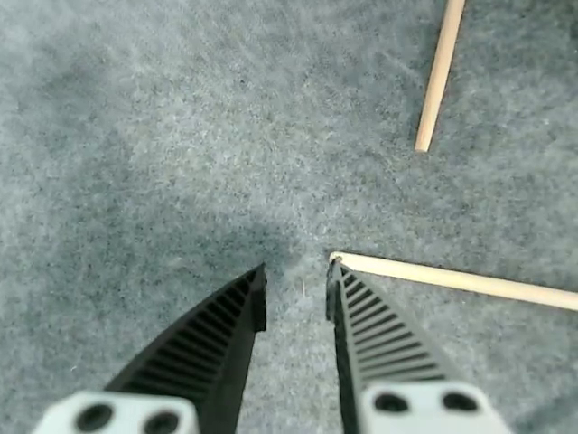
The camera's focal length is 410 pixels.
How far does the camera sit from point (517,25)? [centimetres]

It's about 13.7 cm away.

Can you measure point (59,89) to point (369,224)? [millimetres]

Looks like 139 mm.

